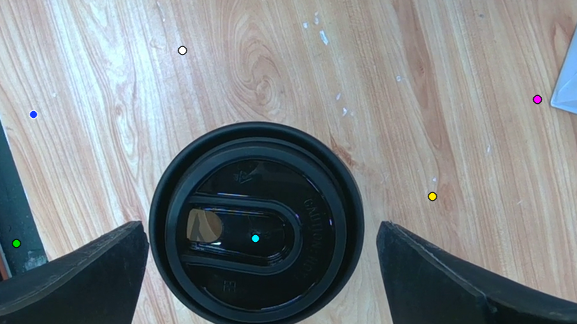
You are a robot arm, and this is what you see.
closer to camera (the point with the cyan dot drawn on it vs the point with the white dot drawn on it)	The point with the cyan dot drawn on it.
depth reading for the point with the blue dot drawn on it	25 centimeters.
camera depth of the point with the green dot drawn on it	27 centimeters.
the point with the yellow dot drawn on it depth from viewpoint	27 centimeters.
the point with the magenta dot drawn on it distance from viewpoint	28 centimeters.
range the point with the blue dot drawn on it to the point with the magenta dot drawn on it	32 centimeters.
